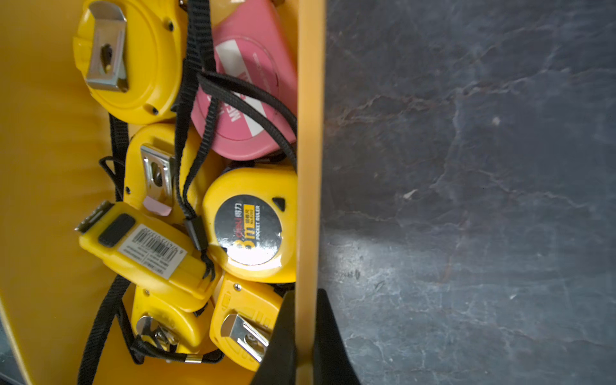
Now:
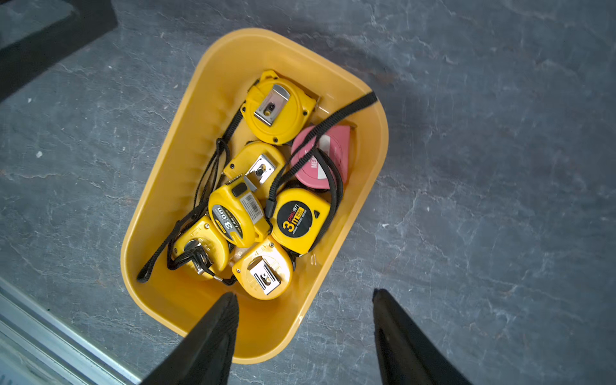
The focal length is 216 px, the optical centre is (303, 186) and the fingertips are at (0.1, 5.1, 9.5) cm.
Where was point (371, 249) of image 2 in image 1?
[400, 247]
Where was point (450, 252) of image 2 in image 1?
[591, 191]
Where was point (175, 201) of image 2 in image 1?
[88, 278]
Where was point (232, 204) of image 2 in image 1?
[112, 262]
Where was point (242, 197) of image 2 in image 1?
[124, 242]
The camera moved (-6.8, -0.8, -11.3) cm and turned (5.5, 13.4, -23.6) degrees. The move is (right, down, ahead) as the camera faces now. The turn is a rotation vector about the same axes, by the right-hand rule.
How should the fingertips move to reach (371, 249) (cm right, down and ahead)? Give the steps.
Same point in image 1: (400, 247)
Lens distortion: small
Without the rotation = (400, 247) rotated by (-5.5, -13.4, 23.6) degrees = (313, 289)
Disparity in x = 313 - 371 = -58 px
Pixels from centre = 313 - 303 = 10 px
Depth = (focal length · move right - pixels from centre · move ahead) / disparity = (216 · (-6.8) - 10 · (-11.3)) / (-58) = (-1468.8 - (-113)) / (-58) = -1355.8 / (-58) = 23.4 cm
Right of the camera ≈ 7.4 cm
Down from the camera ≈ 6.4 cm
From the fingertips = (right, down, depth) - fingertips = (7.4, 6.4, 23.4) - (0.1, 5.1, 9.5) = (7.3, 1.3, 13.9) cm
Between the fingers? no
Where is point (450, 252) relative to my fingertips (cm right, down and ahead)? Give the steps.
Same point in image 1: (591, 191)
Lens distortion: small, but non-square pixels can throw off triangulation
Estimated depth ≈ 23.2 cm
Right of the camera ≈ 15.8 cm
Down from the camera ≈ 6.6 cm
From the fingertips = (right, down, depth) - fingertips = (15.8, 6.6, 23.2) - (0.1, 5.1, 9.5) = (15.7, 1.5, 13.7) cm
Between the fingers? no
